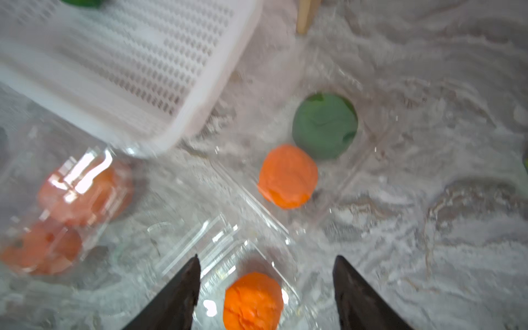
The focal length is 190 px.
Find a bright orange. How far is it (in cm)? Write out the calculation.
Pixel: (286, 184)
Edges: (274, 203), (302, 150)
Apparent size = √((302 - 274)² + (203 - 150)²) = 60 px
Actual size ≈ 5.9 cm
Distance = focal length · actual size / apparent size = 190 · 5.9 / 60 = 18.7 cm
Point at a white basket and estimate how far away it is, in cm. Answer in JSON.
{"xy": [129, 66], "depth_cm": 26.9}
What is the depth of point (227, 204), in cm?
24.5
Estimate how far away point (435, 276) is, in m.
0.22
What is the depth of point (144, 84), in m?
0.27
